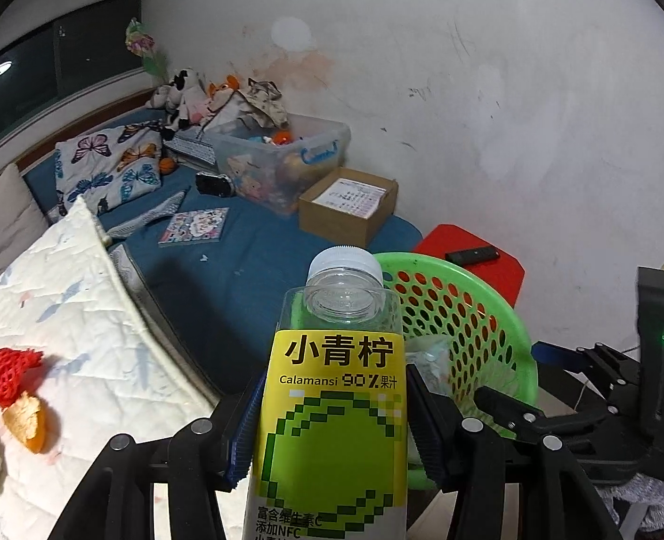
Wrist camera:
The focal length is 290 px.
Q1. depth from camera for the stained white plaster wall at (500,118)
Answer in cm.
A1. 56.8 cm

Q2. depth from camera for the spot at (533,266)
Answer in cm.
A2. 69.4 cm

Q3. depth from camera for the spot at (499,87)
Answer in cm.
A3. 52.3 cm

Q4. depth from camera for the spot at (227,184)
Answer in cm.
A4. 95.2 cm

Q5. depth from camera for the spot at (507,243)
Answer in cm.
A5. 72.4 cm

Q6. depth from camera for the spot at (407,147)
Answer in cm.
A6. 79.3 cm

